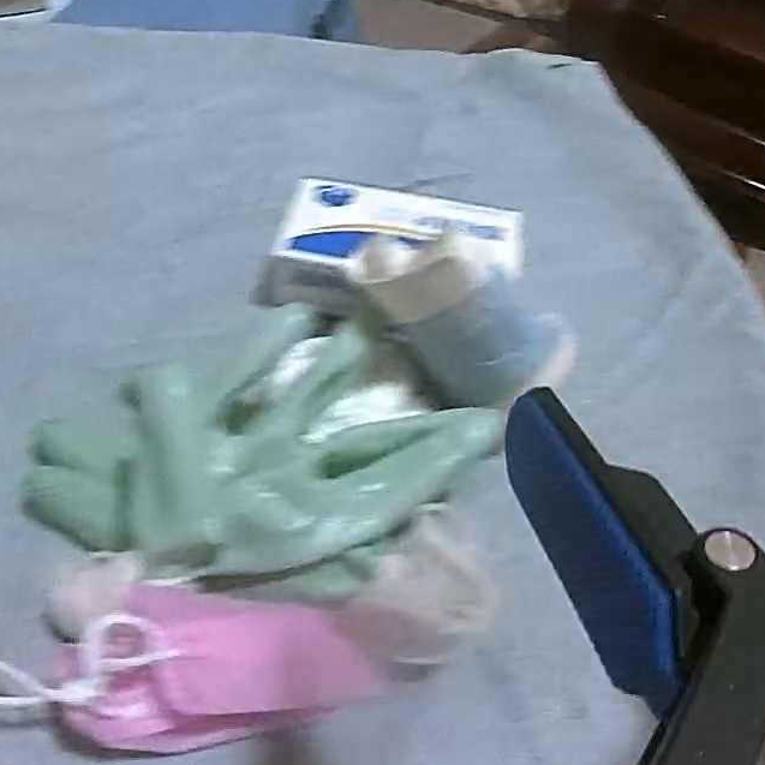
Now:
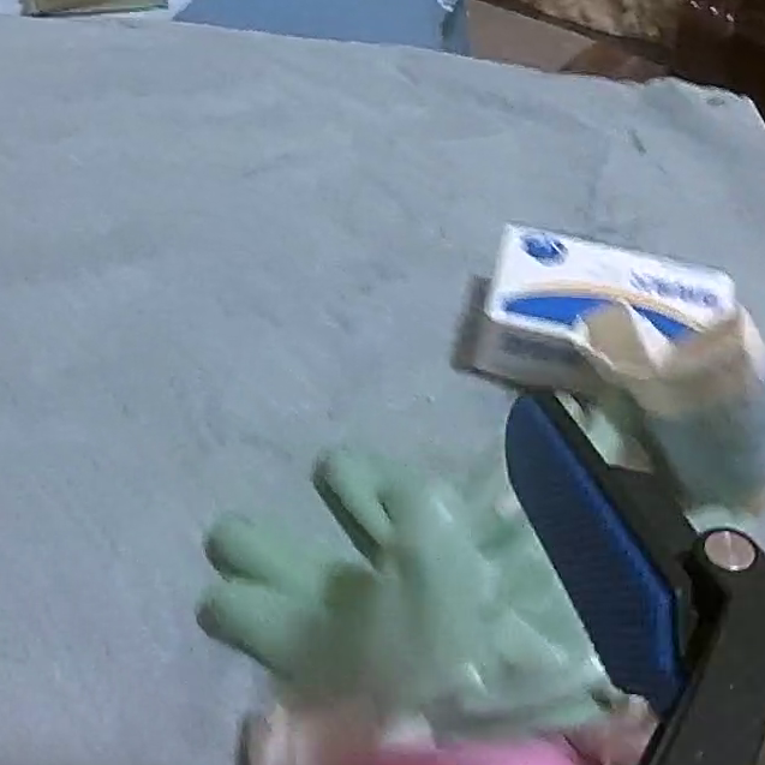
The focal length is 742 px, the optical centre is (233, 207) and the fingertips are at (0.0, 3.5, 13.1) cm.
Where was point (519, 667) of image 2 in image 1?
[260, 528]
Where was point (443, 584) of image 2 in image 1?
[182, 455]
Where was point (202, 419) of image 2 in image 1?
[36, 352]
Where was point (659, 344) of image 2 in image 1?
[401, 261]
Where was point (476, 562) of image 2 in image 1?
[215, 439]
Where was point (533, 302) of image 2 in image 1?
[313, 238]
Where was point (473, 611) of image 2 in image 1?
[211, 478]
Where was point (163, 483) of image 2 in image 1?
[1, 403]
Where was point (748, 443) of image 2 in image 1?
[488, 345]
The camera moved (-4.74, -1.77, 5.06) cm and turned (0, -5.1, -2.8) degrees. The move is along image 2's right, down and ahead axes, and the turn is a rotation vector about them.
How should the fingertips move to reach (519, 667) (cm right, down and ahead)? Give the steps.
Same point in image 1: (260, 528)
Lens distortion: too large to triangulate
Estimated depth ≈ 14.0 cm
Right of the camera ≈ 6.7 cm
Down from the camera ≈ 10.8 cm
From the fingertips = (right, down, depth) - fingertips = (6.7, 10.8, 14.0) - (0.0, 3.5, 13.1) = (6.7, 7.3, 0.9) cm
Is that point where the fingertips would close? no
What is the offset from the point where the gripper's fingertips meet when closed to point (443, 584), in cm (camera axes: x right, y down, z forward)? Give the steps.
Same point in image 1: (182, 455)
Lens distortion: too large to triangulate
Estimated depth ≈ 14.8 cm
Right of the camera ≈ 4.8 cm
Down from the camera ≈ 8.6 cm
From the fingertips = (right, down, depth) - fingertips = (4.8, 8.6, 14.8) - (0.0, 3.5, 13.1) = (4.8, 5.1, 1.7) cm
Is that point where the fingertips would close? no
